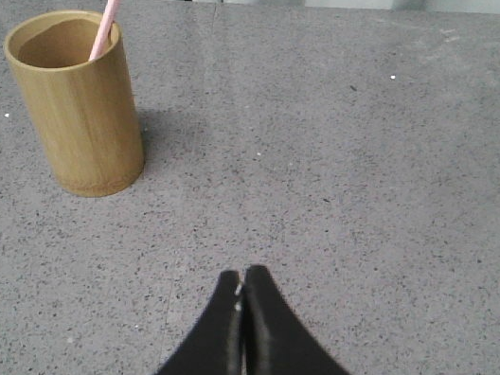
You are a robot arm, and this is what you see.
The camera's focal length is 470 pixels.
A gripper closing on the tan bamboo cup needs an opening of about 76 mm.
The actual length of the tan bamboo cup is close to 148 mm.
